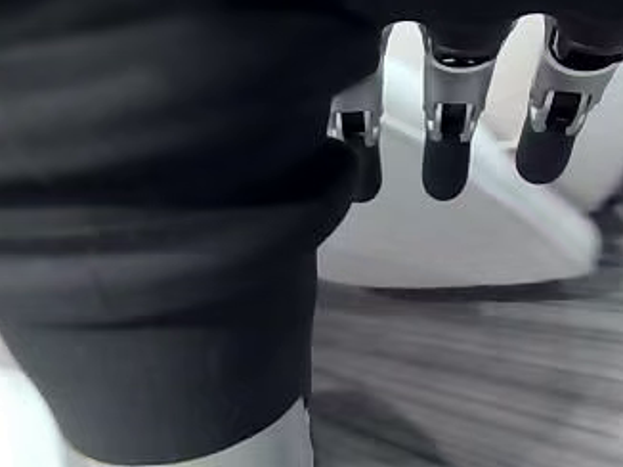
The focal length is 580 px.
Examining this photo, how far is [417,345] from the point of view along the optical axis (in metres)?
1.014

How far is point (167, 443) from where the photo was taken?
0.066 m

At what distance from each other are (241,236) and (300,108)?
0.014 metres

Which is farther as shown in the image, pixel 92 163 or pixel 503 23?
pixel 503 23

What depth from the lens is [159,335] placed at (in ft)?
0.201

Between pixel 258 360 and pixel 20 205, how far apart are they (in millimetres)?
29

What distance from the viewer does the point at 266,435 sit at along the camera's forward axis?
71 mm

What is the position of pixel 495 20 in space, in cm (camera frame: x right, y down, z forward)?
(2.6, -2.9, 8.3)

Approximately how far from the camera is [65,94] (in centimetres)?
5.1

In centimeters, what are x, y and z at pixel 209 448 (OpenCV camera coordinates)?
(-1.2, 2.6, 6.8)

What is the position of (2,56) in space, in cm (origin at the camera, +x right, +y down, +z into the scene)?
(-2.5, -1.4, 5.1)

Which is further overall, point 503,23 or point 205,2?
point 503,23

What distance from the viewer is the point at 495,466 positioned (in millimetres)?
785

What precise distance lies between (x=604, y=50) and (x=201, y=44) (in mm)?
85

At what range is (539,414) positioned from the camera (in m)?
0.762

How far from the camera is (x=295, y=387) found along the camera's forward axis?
0.074 metres

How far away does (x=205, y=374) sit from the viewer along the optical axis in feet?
0.209

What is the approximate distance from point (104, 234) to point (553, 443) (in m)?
0.807

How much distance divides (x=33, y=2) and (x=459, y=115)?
13.8 centimetres

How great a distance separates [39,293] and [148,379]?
0.55 inches
